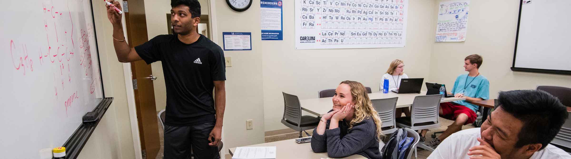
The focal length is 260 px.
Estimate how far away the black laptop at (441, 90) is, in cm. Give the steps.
Endpoints: (426, 92), (453, 96)
Real size ~ 34.9 cm
Apparent size = sqrt((453 - 426)**2 + (96 - 92)**2) = 27 px
Distance = focal length * real size / apparent size = 260 * 34.9 / 27 = 336.1 cm
